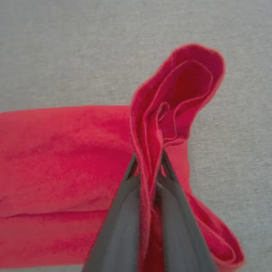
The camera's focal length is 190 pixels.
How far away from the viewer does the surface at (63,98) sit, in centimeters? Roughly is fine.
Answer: 19 centimeters
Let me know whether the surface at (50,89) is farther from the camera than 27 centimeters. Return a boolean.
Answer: false
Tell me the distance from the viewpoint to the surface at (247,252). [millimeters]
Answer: 139 millimeters
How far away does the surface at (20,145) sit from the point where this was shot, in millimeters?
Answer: 167 millimeters
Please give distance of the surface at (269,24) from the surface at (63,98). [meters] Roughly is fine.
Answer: 0.24 meters
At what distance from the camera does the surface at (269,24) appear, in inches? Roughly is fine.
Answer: 8 inches
